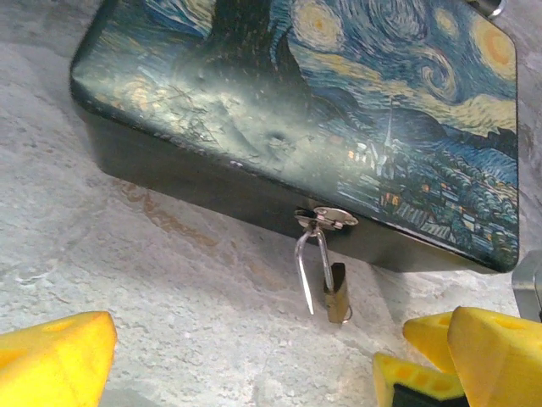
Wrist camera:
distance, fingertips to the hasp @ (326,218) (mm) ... 78
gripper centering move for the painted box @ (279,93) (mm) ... 1 left, 52 up
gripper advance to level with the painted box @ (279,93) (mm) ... 87
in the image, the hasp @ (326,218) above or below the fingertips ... above
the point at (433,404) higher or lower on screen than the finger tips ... lower
